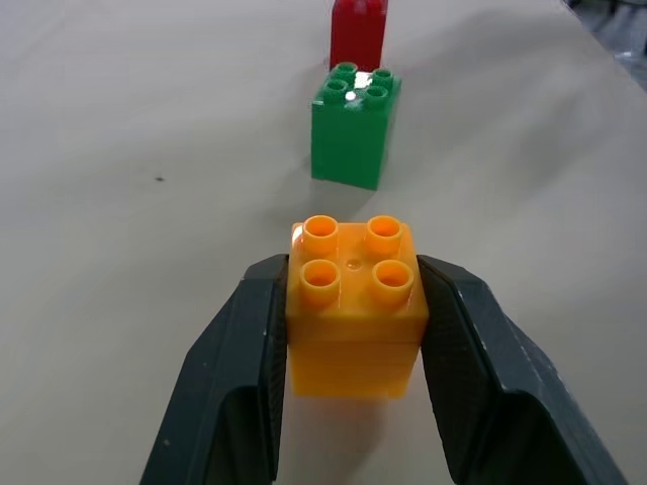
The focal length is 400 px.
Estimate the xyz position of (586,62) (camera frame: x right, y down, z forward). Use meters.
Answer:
(0.166, -0.115, 0.248)

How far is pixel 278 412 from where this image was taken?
2.81 inches

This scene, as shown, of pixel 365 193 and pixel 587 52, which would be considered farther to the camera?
pixel 587 52

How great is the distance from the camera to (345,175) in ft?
0.568

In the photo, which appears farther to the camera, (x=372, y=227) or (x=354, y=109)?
(x=354, y=109)

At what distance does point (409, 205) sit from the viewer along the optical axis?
0.539 feet

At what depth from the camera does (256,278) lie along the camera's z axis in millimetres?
83

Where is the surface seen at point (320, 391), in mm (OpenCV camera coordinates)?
(-1, 36, 97)

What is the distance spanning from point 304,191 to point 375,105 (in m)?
0.046

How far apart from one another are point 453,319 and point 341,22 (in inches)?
7.41

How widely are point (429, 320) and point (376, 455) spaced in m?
0.035

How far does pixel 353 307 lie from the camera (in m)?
0.084

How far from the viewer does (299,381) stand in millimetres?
104

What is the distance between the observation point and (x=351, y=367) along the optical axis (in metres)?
0.097

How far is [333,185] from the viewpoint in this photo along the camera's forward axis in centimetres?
17.5

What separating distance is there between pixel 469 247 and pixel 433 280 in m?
0.069

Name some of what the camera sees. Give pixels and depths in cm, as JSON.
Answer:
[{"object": "orange cube", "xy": [355, 308], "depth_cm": 8.4}, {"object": "red cube", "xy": [359, 32], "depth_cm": 21.0}, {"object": "green cube", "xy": [355, 126], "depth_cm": 15.6}]

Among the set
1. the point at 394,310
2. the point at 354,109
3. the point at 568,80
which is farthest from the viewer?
the point at 568,80
